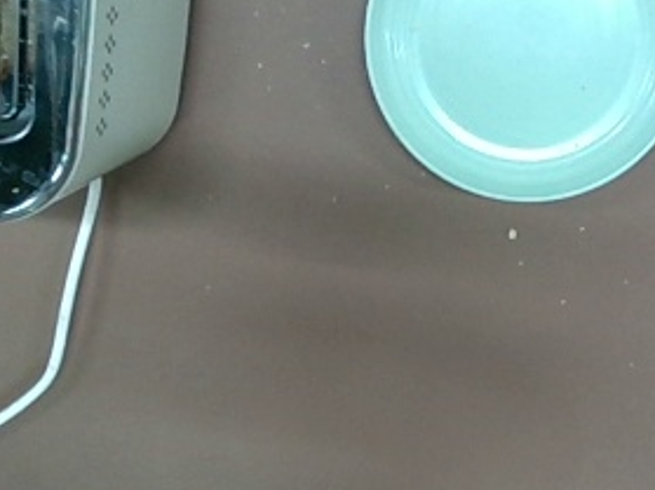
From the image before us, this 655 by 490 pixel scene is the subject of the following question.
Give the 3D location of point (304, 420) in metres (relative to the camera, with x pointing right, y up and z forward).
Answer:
(-0.014, -0.120, 0.641)

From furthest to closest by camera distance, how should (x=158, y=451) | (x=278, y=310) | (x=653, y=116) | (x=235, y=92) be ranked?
(x=158, y=451) → (x=278, y=310) → (x=235, y=92) → (x=653, y=116)

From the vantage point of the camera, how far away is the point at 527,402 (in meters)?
0.618

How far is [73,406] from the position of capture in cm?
65.7

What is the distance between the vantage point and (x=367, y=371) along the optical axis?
62.5cm

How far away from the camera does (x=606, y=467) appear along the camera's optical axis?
2.050 feet

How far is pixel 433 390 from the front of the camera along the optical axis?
0.623m

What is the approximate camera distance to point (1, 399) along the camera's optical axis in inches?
26.05

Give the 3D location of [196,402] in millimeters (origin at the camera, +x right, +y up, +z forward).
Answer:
(-86, -106, 646)

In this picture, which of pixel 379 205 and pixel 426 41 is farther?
pixel 379 205

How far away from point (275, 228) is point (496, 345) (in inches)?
6.55

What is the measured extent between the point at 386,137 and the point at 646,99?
16.5cm

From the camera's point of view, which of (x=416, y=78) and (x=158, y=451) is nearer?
(x=416, y=78)

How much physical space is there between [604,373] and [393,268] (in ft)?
0.530

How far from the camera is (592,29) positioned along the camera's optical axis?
1.754ft

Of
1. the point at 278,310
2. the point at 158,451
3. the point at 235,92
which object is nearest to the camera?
the point at 235,92

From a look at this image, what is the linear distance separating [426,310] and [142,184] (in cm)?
20.1

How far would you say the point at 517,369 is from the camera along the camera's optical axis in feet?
2.007

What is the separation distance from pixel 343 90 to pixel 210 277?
6.04 inches

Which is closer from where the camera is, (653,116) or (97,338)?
(653,116)

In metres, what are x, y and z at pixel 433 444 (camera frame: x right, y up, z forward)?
(0.074, -0.137, 0.635)

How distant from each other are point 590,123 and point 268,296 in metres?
0.239

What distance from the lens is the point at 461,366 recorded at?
0.616 meters
